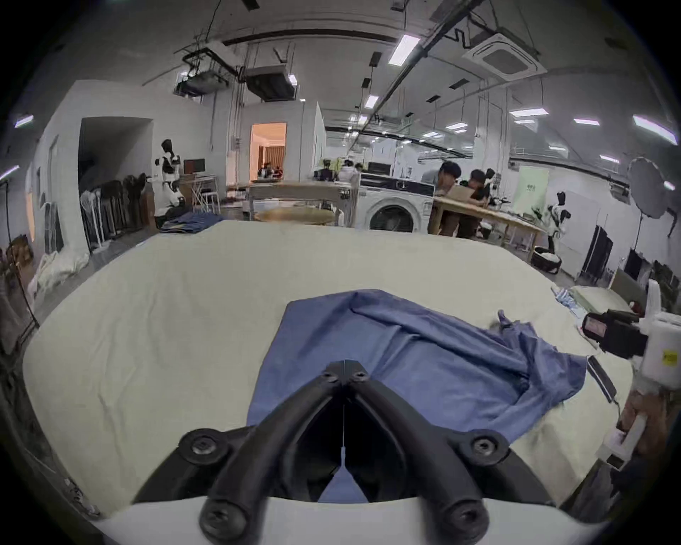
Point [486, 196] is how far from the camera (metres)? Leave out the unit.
1.80

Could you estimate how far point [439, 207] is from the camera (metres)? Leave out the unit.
1.47

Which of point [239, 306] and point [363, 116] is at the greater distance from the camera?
point [363, 116]

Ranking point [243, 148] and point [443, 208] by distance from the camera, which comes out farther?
point [243, 148]

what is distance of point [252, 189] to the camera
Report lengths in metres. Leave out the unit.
1.34

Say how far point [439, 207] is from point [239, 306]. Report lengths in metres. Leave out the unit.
1.61

